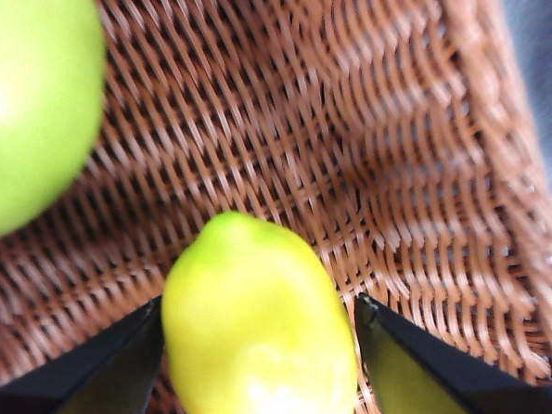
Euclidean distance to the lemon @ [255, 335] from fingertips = 1.0 inches
